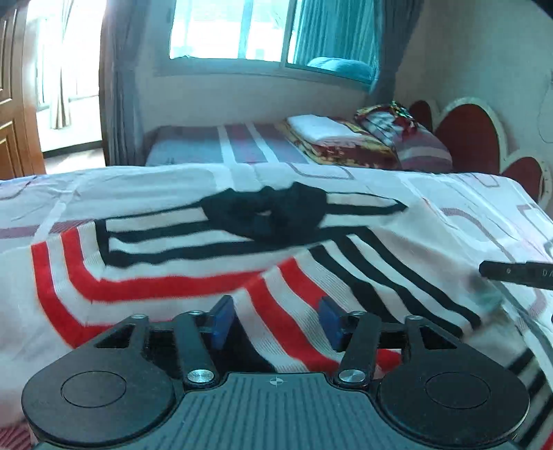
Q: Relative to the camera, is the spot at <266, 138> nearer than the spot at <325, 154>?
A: Nope.
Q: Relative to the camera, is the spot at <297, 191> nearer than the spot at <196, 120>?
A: Yep.
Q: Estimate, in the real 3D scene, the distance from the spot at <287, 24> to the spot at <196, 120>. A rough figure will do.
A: About 1.0 m.
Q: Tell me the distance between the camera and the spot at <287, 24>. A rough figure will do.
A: About 1.3 m.
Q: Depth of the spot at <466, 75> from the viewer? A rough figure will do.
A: About 1.2 m.
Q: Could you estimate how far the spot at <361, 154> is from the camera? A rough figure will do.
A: About 1.3 m.
